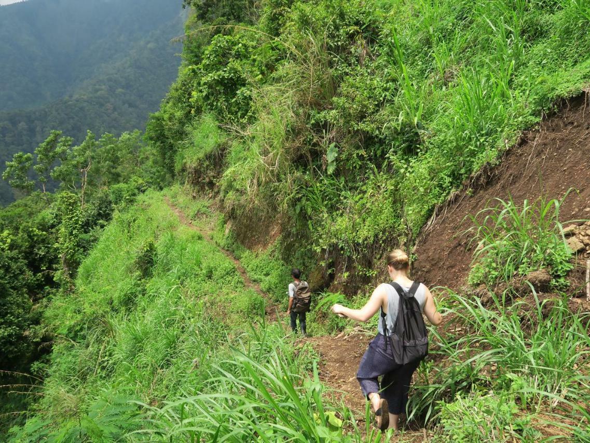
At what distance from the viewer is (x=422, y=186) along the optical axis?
14.5 feet

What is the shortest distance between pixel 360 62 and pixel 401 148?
220cm

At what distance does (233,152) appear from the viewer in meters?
10.9

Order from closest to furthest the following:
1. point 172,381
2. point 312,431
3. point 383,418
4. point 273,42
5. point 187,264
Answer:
point 312,431, point 383,418, point 172,381, point 273,42, point 187,264

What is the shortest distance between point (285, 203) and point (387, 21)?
12.2 feet

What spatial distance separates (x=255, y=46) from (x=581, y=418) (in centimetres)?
1053

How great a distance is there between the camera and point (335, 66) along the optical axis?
627 cm

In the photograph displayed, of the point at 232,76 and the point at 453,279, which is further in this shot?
the point at 232,76

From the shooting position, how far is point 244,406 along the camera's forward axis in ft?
7.12

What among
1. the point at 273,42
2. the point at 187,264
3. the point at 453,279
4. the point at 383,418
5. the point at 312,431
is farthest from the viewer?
the point at 187,264

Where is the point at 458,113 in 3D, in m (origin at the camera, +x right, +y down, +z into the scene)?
(2.00, -1.32, 4.36)

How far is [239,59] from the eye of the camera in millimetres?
9940

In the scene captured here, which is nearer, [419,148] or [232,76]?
[419,148]

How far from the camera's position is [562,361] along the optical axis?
2.20 meters

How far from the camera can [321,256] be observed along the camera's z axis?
6.44m

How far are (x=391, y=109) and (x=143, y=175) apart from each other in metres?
27.2

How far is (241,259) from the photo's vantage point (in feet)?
30.6

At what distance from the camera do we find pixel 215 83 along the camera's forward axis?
9899mm

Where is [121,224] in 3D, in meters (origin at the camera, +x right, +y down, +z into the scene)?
(-7.91, 0.14, 15.68)

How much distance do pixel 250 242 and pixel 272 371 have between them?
6.93m

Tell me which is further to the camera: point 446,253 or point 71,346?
point 71,346

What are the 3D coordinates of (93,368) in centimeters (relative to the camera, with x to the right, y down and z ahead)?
(-435, 318, 741)

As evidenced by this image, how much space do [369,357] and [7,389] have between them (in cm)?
1437
